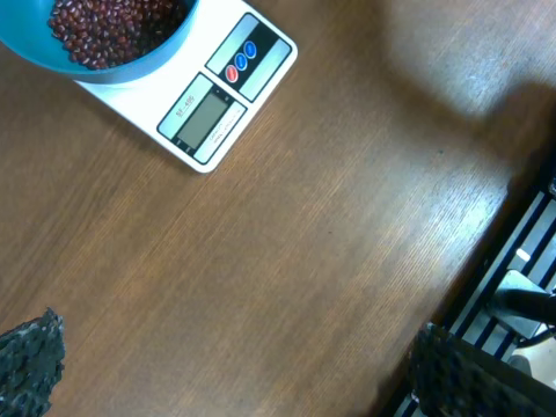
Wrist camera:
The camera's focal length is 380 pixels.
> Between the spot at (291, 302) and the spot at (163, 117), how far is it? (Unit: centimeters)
Close to 20.6 centimeters.
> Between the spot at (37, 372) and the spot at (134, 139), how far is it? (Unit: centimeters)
Close to 29.9 centimeters.
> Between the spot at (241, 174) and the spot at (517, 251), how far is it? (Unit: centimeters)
Close to 26.8 centimeters.
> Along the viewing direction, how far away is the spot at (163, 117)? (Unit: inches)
The camera is 13.0 inches from the spot at (163, 117).
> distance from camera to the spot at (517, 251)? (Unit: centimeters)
About 37.0 centimeters from the camera.
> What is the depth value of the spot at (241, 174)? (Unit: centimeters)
Approximately 35.8 centimeters.
